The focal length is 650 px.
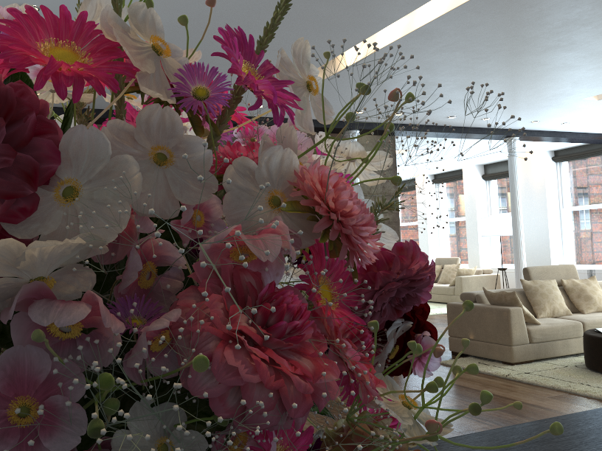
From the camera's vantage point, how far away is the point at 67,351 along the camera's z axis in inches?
12.3

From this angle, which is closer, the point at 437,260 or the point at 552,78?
the point at 552,78

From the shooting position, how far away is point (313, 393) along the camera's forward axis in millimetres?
329

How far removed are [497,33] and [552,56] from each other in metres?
1.08

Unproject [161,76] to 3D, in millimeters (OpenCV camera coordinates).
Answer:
(-78, -84, 364)

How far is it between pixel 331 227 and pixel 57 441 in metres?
0.20

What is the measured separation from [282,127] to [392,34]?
5.40m

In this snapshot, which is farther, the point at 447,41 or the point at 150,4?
the point at 447,41

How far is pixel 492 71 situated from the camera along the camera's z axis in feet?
21.9

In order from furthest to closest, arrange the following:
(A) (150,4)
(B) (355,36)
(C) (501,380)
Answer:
1. (C) (501,380)
2. (B) (355,36)
3. (A) (150,4)

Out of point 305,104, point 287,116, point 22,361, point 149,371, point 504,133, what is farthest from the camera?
point 504,133

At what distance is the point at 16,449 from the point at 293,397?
4.9 inches

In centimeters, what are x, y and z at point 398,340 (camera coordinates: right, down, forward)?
(8, 10, 56)

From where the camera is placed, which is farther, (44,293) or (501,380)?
(501,380)

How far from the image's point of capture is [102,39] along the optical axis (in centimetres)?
36

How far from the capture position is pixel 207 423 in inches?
10.9

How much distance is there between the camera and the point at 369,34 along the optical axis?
5.31m

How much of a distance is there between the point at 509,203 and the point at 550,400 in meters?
9.66

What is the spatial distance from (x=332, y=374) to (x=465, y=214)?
51.9 ft

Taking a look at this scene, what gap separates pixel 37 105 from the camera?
1.09ft

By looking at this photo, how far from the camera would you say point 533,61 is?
251 inches

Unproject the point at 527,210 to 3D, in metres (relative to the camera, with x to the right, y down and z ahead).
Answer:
(4.59, -0.31, 13.37)

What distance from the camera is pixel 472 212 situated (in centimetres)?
1486
